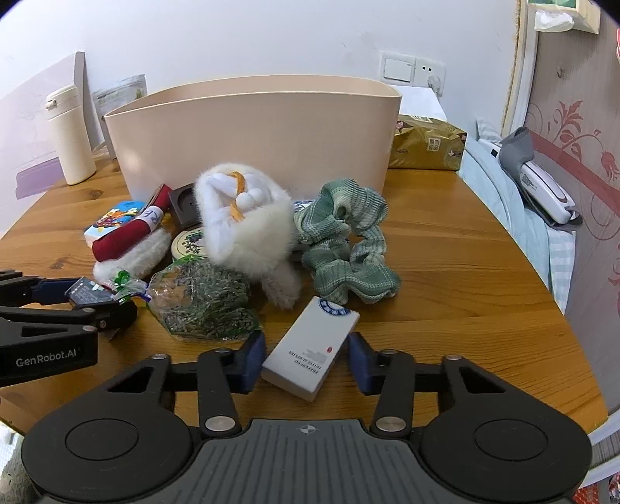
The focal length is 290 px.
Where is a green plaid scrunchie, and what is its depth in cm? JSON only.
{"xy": [345, 248], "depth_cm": 19.3}
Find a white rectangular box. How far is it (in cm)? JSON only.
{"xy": [310, 359], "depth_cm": 14.8}
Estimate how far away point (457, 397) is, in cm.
6.3
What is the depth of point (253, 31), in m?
0.486
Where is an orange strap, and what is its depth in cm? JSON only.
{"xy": [241, 183], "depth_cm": 18.8}
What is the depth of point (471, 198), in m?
0.323
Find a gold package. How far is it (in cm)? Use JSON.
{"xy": [427, 147], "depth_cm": 34.9}
